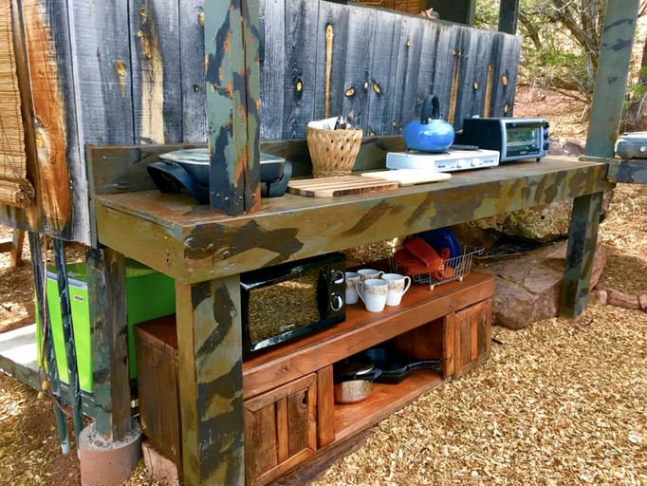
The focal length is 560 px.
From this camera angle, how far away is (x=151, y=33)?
226cm

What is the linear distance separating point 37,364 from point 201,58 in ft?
6.32

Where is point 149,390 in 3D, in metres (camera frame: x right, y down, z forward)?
(-0.75, 0.64, 2.44)

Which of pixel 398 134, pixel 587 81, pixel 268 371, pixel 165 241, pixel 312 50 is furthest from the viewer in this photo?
pixel 587 81

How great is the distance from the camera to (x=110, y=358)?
7.84ft

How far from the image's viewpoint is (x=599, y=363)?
3.66m

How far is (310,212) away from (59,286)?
1.23 m

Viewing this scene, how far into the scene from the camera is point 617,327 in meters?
4.21

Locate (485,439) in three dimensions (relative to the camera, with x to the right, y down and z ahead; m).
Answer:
(0.81, 0.98, 2.81)

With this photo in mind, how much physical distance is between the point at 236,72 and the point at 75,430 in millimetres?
1890

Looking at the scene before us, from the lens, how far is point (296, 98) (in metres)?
2.90

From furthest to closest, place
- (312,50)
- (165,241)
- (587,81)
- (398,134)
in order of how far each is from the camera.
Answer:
(587,81)
(398,134)
(312,50)
(165,241)

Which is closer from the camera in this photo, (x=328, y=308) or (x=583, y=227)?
(x=328, y=308)

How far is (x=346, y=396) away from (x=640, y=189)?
6124 millimetres

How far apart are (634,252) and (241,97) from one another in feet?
17.6

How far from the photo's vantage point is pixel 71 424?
3.00 meters

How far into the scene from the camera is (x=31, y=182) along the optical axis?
229 centimetres

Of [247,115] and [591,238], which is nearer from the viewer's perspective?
[247,115]

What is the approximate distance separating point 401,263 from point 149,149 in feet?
5.34

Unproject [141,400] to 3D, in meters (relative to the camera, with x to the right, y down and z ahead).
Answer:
(-0.81, 0.70, 2.52)

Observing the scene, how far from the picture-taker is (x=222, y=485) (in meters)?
2.08

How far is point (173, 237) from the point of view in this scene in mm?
1728

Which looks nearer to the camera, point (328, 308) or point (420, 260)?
point (328, 308)
